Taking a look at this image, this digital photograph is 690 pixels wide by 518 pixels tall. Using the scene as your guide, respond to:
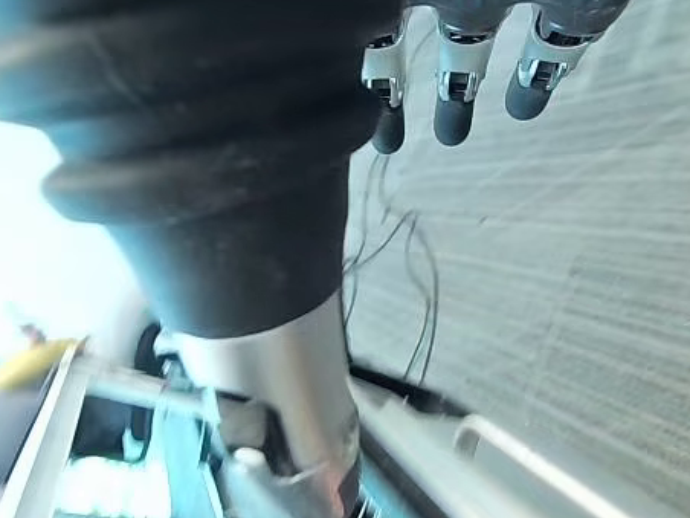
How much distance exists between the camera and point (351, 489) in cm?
13.8

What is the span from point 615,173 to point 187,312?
1.00 m

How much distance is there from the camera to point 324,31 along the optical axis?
0.197 feet

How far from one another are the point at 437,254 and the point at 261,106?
1.22 meters

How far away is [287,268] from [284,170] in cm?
1.9

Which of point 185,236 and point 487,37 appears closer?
point 185,236

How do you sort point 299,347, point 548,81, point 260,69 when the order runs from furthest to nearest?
point 548,81, point 299,347, point 260,69

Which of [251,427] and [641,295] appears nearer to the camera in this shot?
[251,427]

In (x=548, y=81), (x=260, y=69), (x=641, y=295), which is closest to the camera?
(x=260, y=69)

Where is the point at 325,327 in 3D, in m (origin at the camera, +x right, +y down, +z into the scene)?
(-0.004, 0.014, 0.095)

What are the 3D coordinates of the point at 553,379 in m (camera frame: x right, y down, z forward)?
(0.373, 0.215, 0.836)

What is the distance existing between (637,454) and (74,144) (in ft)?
2.74

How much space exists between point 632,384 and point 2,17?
2.824 feet

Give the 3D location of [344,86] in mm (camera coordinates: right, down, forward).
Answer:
(0, -26, 68)

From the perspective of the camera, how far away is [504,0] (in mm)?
83

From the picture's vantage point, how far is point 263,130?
6.3 centimetres

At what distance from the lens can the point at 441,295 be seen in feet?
3.85

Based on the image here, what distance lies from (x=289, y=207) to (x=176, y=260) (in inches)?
0.80

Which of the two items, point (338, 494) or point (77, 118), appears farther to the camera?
point (338, 494)

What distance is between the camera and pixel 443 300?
1.16m

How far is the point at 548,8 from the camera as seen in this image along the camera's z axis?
3.35 inches

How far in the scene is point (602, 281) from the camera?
32.70 inches

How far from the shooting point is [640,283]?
2.543 feet
